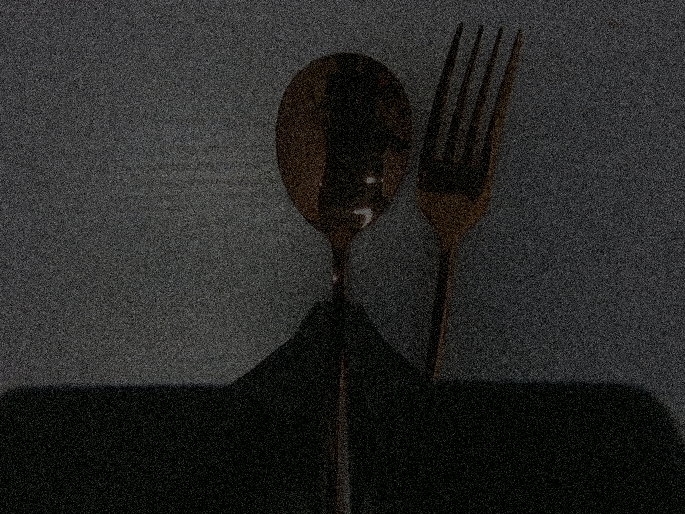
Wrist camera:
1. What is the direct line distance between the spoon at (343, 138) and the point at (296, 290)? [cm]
5.4 cm
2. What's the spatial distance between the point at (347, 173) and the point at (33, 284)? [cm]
11.4 cm
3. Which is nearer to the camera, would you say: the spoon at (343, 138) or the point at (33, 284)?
The spoon at (343, 138)
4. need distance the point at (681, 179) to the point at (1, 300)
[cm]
22.8 cm
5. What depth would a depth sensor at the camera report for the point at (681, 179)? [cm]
14.1 cm
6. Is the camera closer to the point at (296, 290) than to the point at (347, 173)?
Nope
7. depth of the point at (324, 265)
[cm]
14.9 cm
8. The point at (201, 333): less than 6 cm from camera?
Nope
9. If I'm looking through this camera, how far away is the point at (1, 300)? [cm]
15.0 cm
